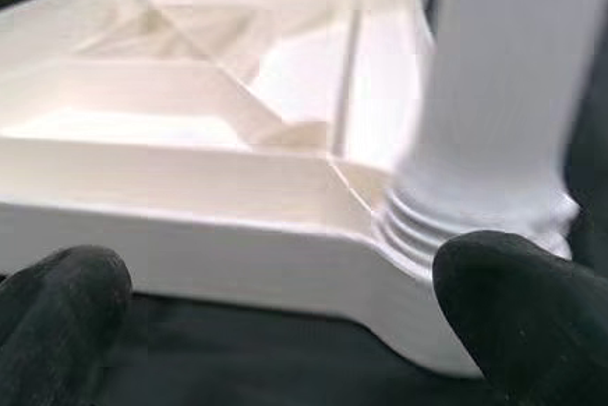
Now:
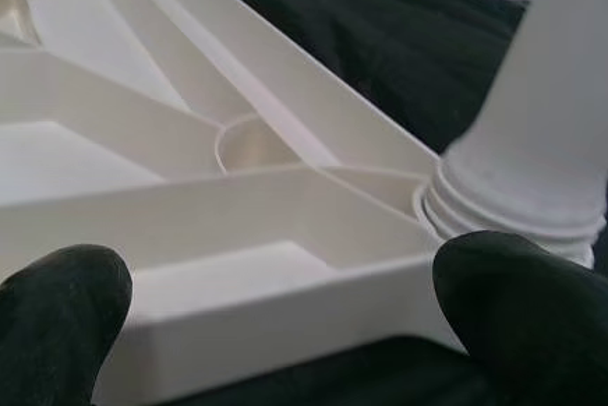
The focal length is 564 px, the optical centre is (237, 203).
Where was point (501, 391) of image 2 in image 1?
on the gripper
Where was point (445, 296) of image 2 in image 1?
on the gripper
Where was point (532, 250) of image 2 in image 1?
on the gripper
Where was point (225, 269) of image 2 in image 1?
hidden
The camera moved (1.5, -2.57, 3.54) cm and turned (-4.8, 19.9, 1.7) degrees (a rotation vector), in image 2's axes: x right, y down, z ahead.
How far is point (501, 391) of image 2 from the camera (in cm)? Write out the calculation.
Same point in image 1: it moves with the camera, so can't triangulate
Depth by eye ≈ 8.1 cm
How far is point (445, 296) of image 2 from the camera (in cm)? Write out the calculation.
Same point in image 1: it moves with the camera, so can't triangulate
Depth by eye ≈ 9.6 cm
